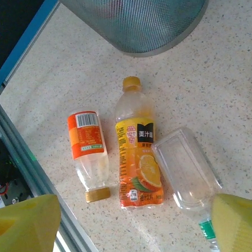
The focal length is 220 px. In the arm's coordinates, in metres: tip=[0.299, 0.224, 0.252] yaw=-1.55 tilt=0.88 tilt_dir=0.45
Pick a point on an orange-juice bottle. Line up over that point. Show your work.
Orange-juice bottle: at (137, 155)
Where the gripper would land: (208, 198)
Error right in the image ≈ -0.088 m
Error up in the image ≈ 0.058 m
Image right, in the arm's axes = (cos(yaw), sin(yaw)) = (cos(-1.55), sin(-1.55)) = (0.021, -1.000)
Image up, in the arm's axes = (-sin(yaw), cos(yaw)) = (1.000, 0.021)
Move = error right * image right + error up * image up = -0.088 * (0.021, -1.000) + 0.058 * (1.000, 0.021) = (0.056, 0.089) m
Target = tip + move = (0.299, 0.224) + (0.056, 0.089) = (0.355, 0.313) m
Distance to move = sqrt(0.056^2 + 0.089^2) = 0.105 m
Lined up before moving (within 0.02 m)? 0.105 >= 0.02, so no
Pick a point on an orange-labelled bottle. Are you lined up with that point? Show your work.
Orange-labelled bottle: at (87, 149)
Where the gripper would land: (208, 198)
Error right in the image ≈ -0.178 m
Error up in the image ≈ 0.075 m
Image right, in the arm's axes = (cos(yaw), sin(yaw)) = (cos(-1.55), sin(-1.55)) = (0.021, -1.000)
Image up, in the arm's axes = (-sin(yaw), cos(yaw)) = (1.000, 0.021)
Move = error right * image right + error up * image up = -0.178 * (0.021, -1.000) + 0.075 * (1.000, 0.021) = (0.071, 0.180) m
Target = tip + move = (0.299, 0.224) + (0.071, 0.180) = (0.370, 0.404) m
Distance to move = sqrt(0.071^2 + 0.180^2) = 0.193 m
Lined up (within 0.02 m)? 0.193 >= 0.02, so no
